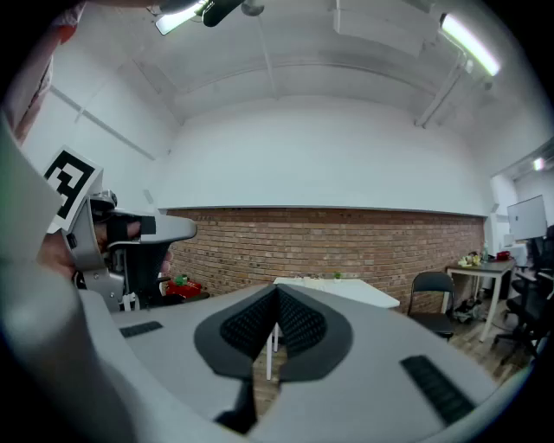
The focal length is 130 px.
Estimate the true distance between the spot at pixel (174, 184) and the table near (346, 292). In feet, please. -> 7.3
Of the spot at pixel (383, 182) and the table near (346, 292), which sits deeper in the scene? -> spot at pixel (383, 182)
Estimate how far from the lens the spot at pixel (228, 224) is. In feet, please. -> 4.5
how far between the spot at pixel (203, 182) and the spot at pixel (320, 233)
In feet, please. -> 4.6
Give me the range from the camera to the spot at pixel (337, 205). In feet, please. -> 3.5
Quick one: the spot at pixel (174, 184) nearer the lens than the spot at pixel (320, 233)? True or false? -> False.
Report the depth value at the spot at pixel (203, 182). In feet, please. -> 4.5
